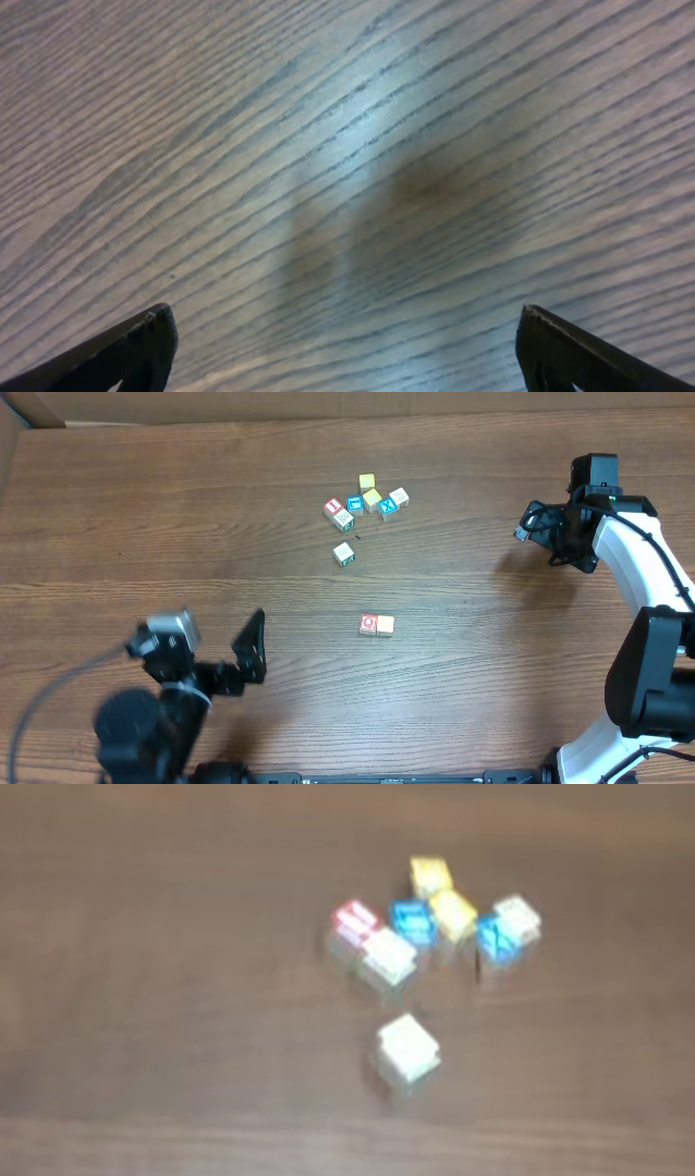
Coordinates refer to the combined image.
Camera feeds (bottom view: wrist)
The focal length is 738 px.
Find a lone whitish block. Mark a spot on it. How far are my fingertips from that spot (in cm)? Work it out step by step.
Where the fingertips would meet: at (325, 1134), depth ≈ 9.5 cm
Lone whitish block: at (404, 1052), depth ≈ 45.5 cm
Forward = object depth − fingertip depth = 45.5 − 9.5 = 36.0 cm
Right of the fingertips ≈ 4.5 cm
Down from the fingertips ≈ 7.6 cm
Straight-line distance = √(forward² + right² + down²) = √(36.0² + 4.5² + 7.6²) = 37.1 cm
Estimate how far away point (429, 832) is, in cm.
66.8
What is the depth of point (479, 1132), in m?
0.459
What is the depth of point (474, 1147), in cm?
45.0
